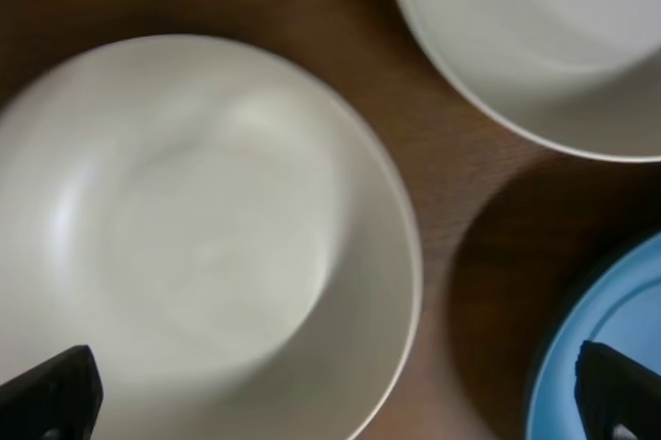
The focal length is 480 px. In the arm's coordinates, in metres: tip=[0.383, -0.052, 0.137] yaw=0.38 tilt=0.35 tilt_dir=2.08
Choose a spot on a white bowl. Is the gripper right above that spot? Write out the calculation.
White bowl: pixel (186, 236)
Going straight down, the gripper lands at: (341, 244)
Offset right in the picture ≈ -0.079 m
Offset up in the picture ≈ 0.004 m
Picture right, in the arm's axes = (cos(yaw), sin(yaw)) = (cos(0.38), sin(0.38)) = (0.929, 0.371)
Picture up, in the arm's axes = (-sin(yaw), cos(yaw)) = (-0.371, 0.929)
Move = offset right × picture right + offset up × picture up = -0.079 × (0.929, 0.371) + 0.004 × (-0.371, 0.929) = (-0.075, -0.026) m
New position = tip + move = (0.383, -0.052) + (-0.075, -0.026) = (0.308, -0.078) m
Length of the move = √((-0.075)² + (-0.026)²) = 0.079 m
Lined up (within 0.02 m)? 0.079 ≥ 0.02, so no
